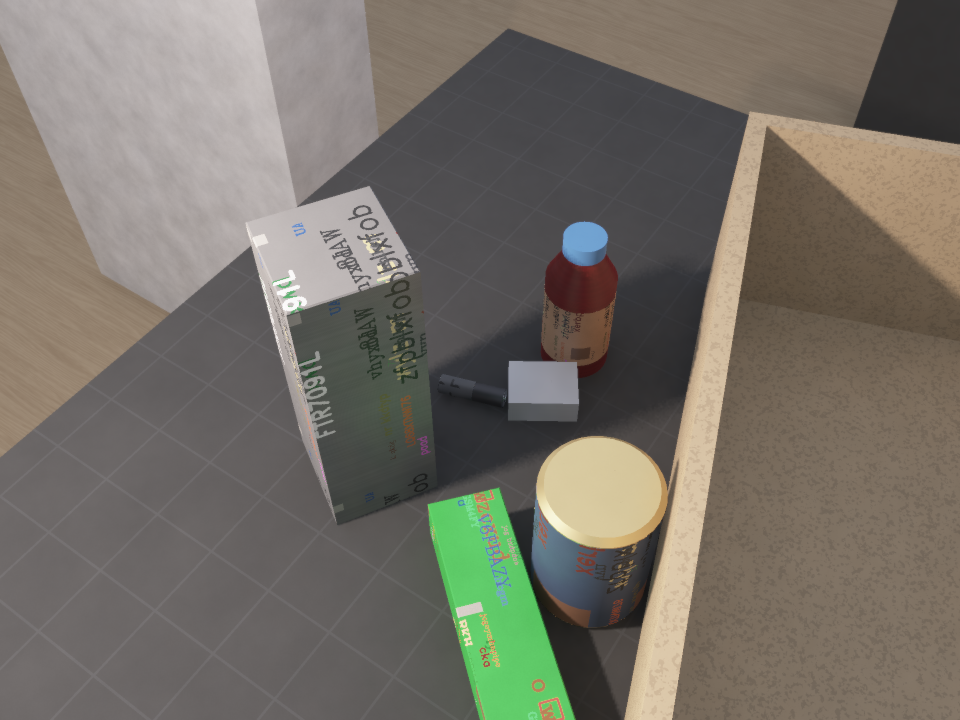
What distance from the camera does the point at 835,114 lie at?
239.7cm

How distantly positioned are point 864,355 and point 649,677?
16.57 inches

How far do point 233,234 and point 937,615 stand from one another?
1272mm

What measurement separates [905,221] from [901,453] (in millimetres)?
164

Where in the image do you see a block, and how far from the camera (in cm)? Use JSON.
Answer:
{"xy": [543, 391], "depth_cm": 69.8}

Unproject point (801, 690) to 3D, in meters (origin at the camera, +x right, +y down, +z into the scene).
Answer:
(0.192, 0.197, 0.576)

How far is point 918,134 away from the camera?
2.273 metres

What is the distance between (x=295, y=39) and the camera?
1270 mm

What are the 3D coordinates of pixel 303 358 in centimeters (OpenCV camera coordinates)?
(-9.5, -0.1, 51.9)

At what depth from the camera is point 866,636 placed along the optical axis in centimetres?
59.7

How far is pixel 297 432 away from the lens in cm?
70.3

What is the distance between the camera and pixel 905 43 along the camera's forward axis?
2150mm

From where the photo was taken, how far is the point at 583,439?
1.847 ft

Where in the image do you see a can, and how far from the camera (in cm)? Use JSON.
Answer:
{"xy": [595, 529], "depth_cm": 52.5}

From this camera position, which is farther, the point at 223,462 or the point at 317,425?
the point at 223,462

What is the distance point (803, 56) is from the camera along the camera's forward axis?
2.559 metres

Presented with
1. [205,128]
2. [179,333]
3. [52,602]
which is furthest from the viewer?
[205,128]

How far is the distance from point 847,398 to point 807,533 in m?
0.125
